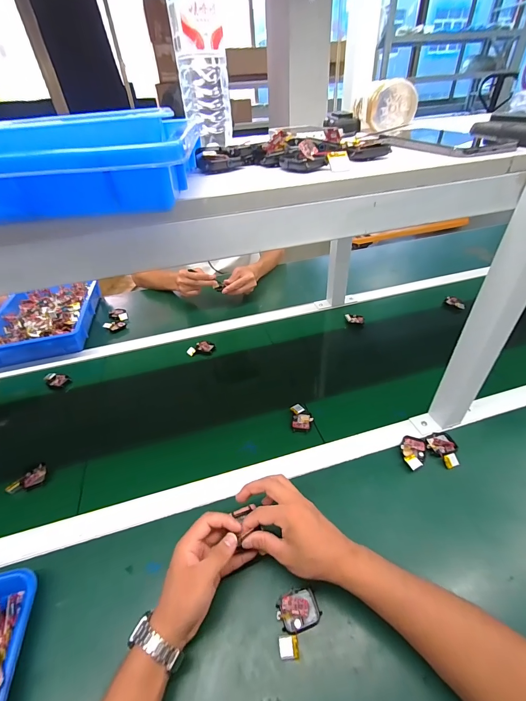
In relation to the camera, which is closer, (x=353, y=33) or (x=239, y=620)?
(x=239, y=620)

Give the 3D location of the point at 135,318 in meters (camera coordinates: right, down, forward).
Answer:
(-0.355, -0.089, 0.872)

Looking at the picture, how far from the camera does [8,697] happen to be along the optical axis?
0.317 meters

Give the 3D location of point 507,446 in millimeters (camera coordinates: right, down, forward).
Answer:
(394, 155, 505)

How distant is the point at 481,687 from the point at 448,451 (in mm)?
280

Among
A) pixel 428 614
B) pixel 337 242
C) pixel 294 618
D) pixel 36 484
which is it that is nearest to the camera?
pixel 428 614

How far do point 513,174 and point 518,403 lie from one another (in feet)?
2.526

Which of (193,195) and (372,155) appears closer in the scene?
(193,195)

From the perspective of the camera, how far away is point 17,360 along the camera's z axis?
2.425 ft

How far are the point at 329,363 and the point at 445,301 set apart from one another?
1.159 feet

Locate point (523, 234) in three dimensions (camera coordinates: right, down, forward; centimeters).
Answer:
(29.2, -13.0, 35.0)

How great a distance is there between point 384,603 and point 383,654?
0.228 feet

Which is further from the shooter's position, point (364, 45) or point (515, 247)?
point (364, 45)

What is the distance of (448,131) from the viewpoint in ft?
1.355

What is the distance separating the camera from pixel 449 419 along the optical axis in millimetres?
530

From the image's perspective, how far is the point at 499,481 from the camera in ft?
1.522

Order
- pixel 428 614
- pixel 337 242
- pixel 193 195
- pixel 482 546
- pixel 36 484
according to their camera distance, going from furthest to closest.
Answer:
1. pixel 337 242
2. pixel 36 484
3. pixel 482 546
4. pixel 428 614
5. pixel 193 195

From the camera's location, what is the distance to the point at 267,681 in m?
0.330

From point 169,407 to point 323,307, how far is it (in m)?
0.819

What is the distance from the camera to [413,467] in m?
0.485

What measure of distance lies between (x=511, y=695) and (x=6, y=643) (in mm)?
502

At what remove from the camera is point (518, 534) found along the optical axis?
16.35 inches

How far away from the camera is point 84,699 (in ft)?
1.088
